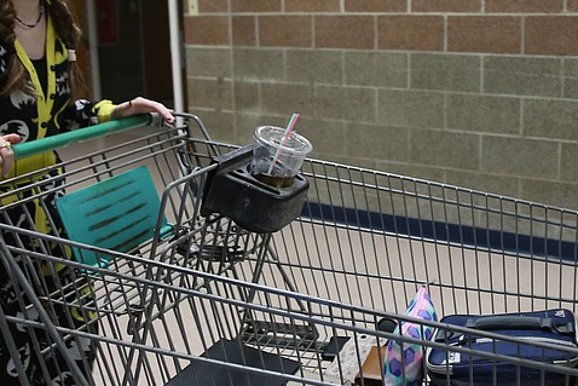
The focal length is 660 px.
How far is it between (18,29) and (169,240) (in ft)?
1.70

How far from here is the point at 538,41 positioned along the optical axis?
9.22 feet

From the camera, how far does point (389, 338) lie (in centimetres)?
93

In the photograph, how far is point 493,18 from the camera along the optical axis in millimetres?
2910

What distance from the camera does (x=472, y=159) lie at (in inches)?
125

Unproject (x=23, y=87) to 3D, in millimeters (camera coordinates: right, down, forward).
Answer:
(-504, -213, 1349)

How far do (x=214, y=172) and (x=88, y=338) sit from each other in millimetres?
317

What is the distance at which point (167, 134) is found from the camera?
1.56m

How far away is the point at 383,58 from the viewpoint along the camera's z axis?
3.32m

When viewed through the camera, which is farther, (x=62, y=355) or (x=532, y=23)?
(x=532, y=23)

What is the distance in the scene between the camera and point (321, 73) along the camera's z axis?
3.58 m

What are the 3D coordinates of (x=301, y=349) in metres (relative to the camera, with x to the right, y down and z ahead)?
(0.03, 0.28, 1.28)

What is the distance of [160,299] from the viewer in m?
1.30

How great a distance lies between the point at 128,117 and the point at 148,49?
20.4 ft

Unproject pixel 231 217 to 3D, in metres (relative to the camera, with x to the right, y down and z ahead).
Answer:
(-0.09, 0.03, 1.15)

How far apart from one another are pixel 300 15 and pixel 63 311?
261cm

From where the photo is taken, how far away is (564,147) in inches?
113

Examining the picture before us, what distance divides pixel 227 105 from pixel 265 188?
3.00m

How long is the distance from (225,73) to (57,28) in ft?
8.40
